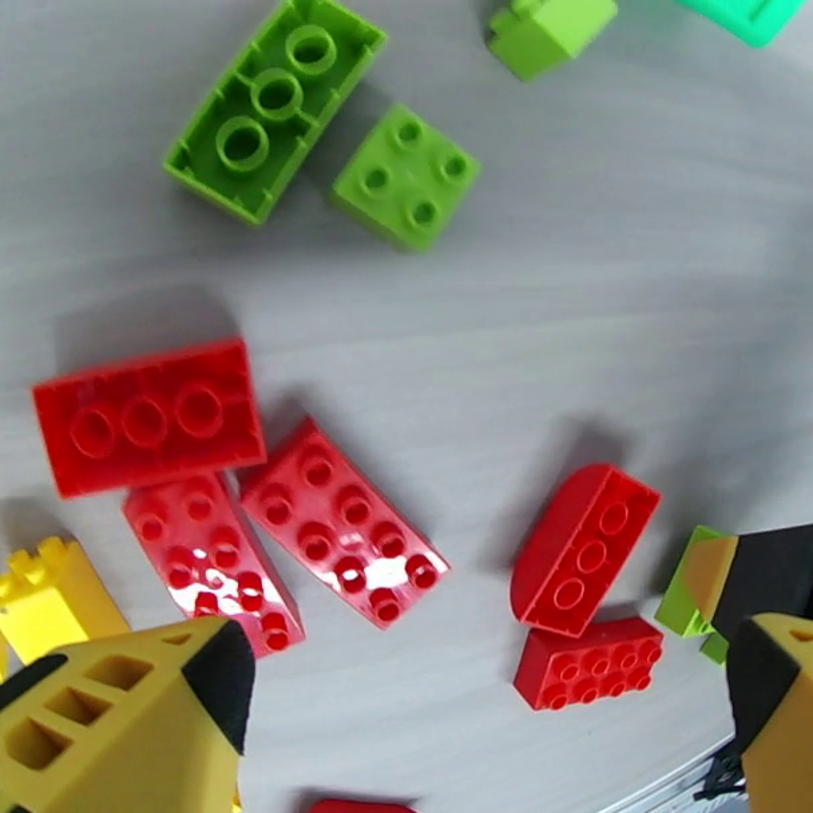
[request] If the long green brick at <245, 145> were moved slightly rightward in the frame, would it get farther from the light green lego at <542, 35> in the image?
[reply] No
[request] To swap the long green brick at <245, 145> and the light green lego at <542, 35>, which way should someone at the camera slide the light green lego at <542, 35>, left or right?
[reply] Left
